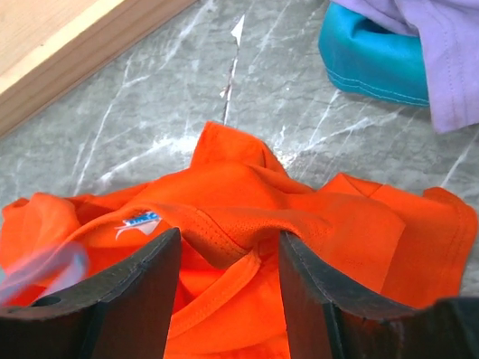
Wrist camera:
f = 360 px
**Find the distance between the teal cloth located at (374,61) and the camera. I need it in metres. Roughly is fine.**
I'd say 0.23 metres.

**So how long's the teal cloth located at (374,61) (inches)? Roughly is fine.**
close to 3 inches

